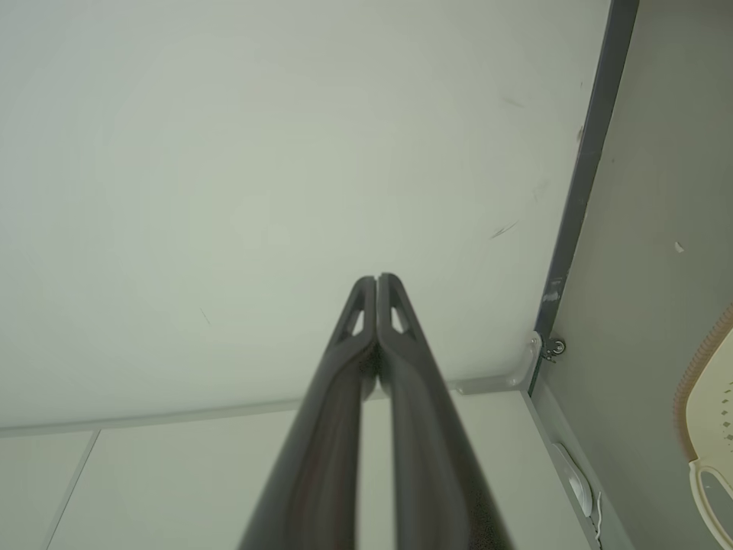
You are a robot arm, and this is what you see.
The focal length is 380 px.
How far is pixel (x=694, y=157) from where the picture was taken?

about 51 cm

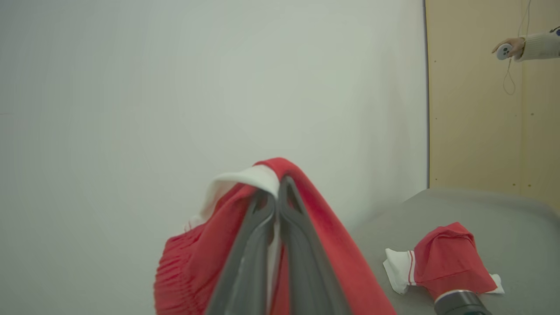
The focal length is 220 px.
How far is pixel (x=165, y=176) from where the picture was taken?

about 57 cm

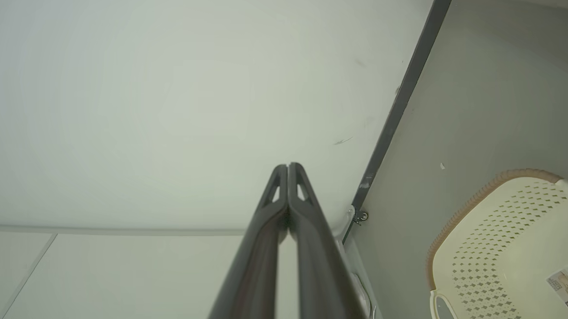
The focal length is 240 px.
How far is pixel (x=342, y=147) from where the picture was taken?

about 83 cm

